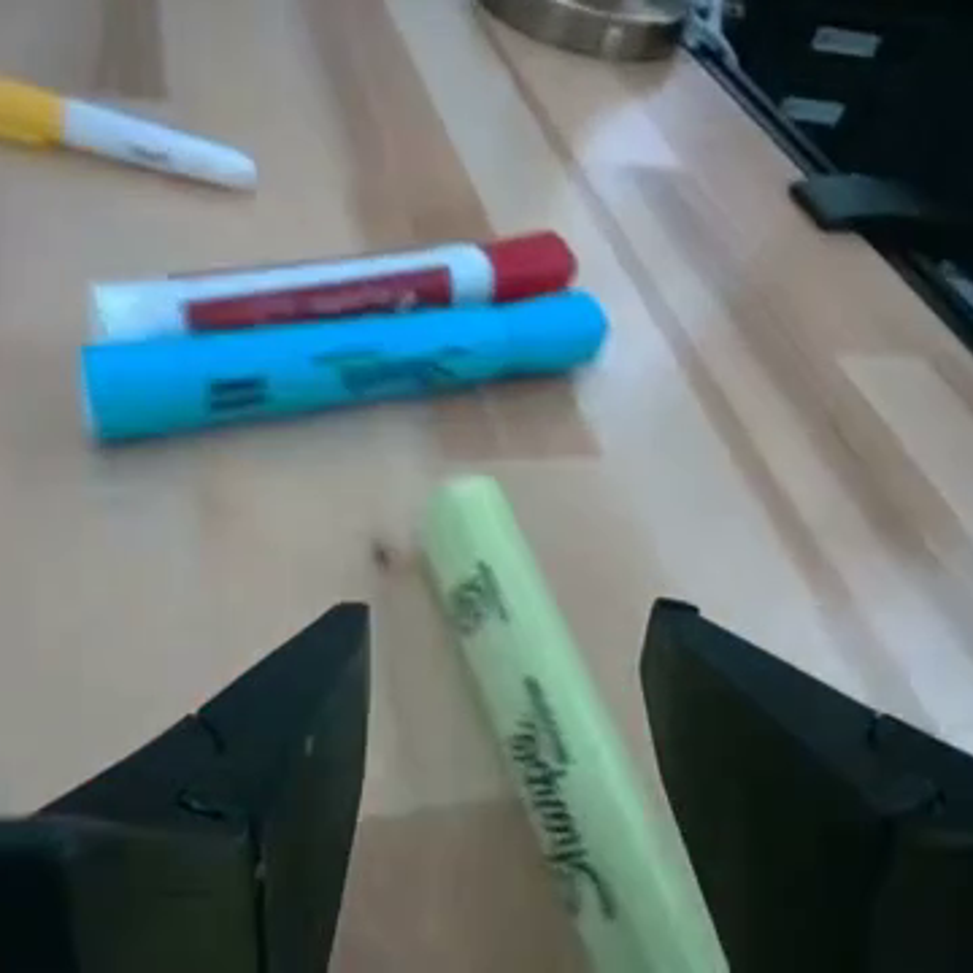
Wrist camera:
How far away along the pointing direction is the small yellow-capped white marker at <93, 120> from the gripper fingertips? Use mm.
approximately 154 millimeters
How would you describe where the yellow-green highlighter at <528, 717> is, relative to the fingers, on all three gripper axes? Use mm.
right: 4 millimeters, then down: 22 millimeters, then forward: 17 millimeters
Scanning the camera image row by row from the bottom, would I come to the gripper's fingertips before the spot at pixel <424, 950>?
no
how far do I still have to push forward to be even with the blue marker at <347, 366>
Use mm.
approximately 83 millimeters
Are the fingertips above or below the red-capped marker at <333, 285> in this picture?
below
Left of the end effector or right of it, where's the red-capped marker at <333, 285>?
left
